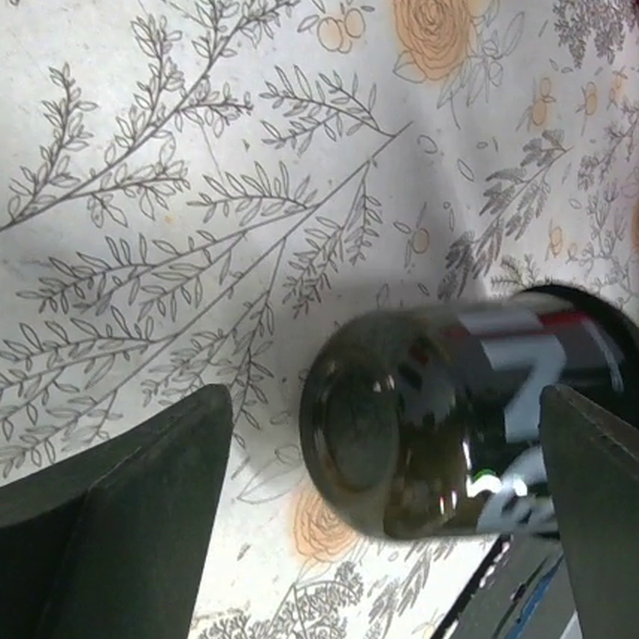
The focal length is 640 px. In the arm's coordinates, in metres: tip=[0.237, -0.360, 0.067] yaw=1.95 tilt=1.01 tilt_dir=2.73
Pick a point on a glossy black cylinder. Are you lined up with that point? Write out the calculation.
Glossy black cylinder: pixel (432, 376)
Spot straight below the gripper: (247, 345)
Gap right in the picture ≈ 0.019 m
Gap up in the picture ≈ -0.002 m
Picture right, in the arm's axes = (cos(yaw), sin(yaw)) = (cos(1.95), sin(1.95)) = (-0.370, 0.929)
Picture up, in the arm's axes = (-sin(yaw), cos(yaw)) = (-0.929, -0.370)
Move = gap right × picture right + gap up × picture up = 0.019 × (-0.370, 0.929) + (-0.002) × (-0.929, -0.370) = (-0.005, 0.018) m
New position = tip + move = (0.237, -0.360) + (-0.005, 0.018) = (0.232, -0.342) m
Distance to move = √((-0.005)² + 0.018²) = 0.019 m
Lined up (within 0.02 m)? 0.019 < 0.02, so yes
